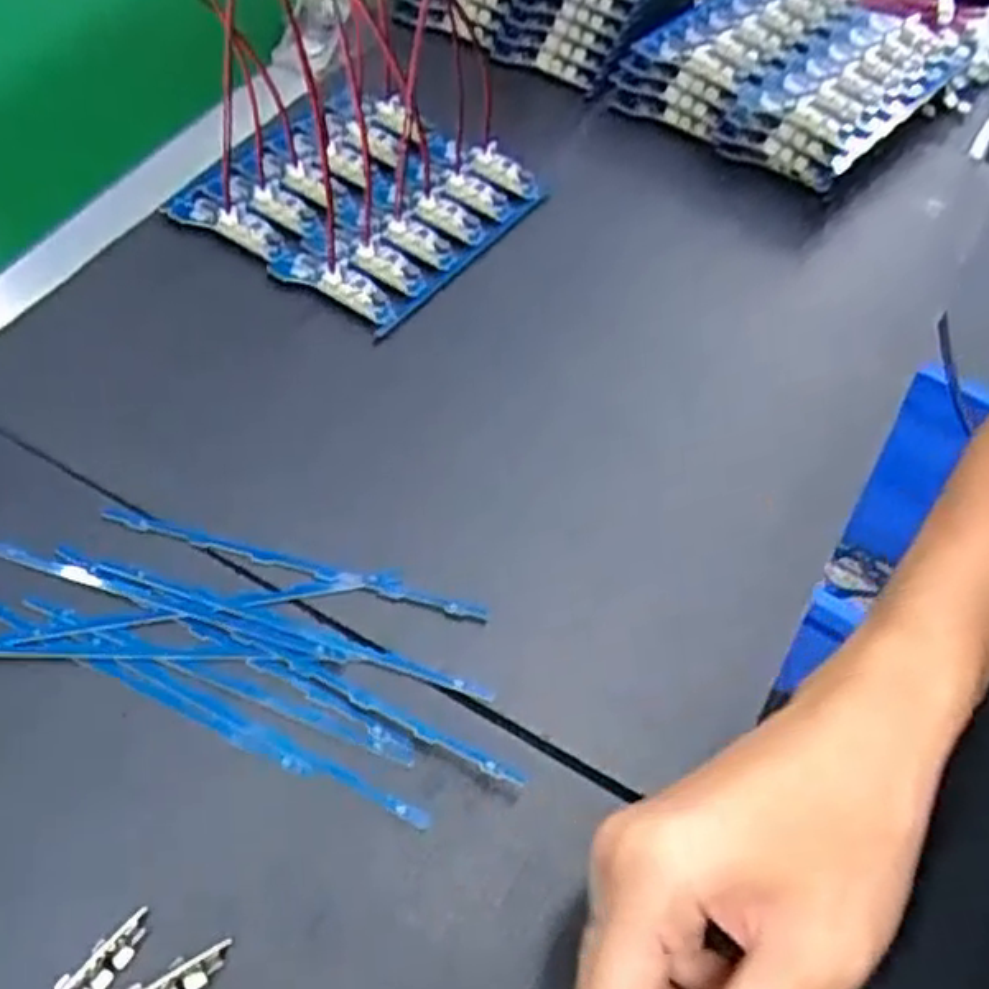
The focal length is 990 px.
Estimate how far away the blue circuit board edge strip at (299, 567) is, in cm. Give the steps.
Edge pixels: (104, 516), (486, 614)
Actual size ~ 15.5 cm
Size in pixels = sqrt((486 - 104)**2 + (614 - 516)**2) = 394 px
Distance = focal length * actual size / size in pixels = 990 * 15.5 / 394 = 38.9 cm
